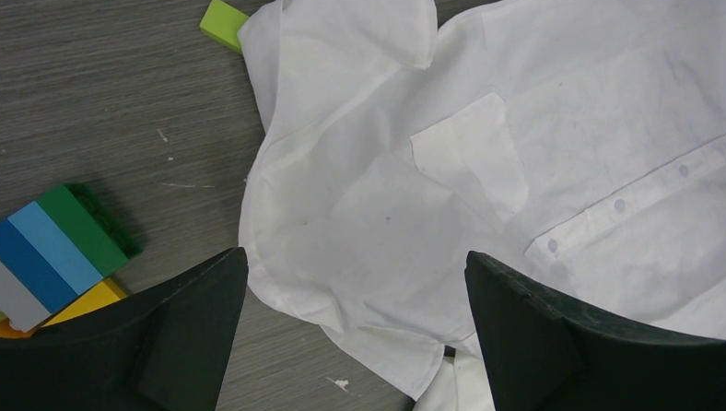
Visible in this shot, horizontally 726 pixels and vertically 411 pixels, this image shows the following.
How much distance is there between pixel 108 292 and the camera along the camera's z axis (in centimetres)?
27.8

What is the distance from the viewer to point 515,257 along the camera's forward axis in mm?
272

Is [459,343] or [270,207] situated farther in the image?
[270,207]

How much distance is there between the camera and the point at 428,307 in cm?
24.5

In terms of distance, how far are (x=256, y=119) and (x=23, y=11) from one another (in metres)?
0.165

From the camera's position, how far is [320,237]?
290 mm

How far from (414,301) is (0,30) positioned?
0.326 m

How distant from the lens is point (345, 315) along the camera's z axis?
260 millimetres

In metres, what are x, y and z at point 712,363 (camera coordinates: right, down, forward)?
(0.041, 0.019, 0.046)

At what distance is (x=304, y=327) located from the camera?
328 mm

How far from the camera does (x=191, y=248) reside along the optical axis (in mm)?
303

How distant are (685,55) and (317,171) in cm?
39.6

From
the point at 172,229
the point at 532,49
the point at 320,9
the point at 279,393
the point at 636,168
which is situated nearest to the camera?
the point at 320,9

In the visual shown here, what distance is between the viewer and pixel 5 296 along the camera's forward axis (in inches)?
9.72

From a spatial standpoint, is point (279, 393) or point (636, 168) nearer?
point (279, 393)

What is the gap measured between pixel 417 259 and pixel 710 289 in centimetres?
36.7

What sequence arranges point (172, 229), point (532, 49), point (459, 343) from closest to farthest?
point (459, 343) → point (172, 229) → point (532, 49)

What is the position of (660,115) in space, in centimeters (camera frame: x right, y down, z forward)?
(30.2, -9.1, 40.2)

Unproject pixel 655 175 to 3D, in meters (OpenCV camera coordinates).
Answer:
(0.299, -0.031, 0.404)

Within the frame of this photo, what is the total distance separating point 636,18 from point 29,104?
520mm

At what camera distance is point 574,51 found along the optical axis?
0.370 metres

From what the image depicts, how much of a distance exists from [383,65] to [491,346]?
0.825ft
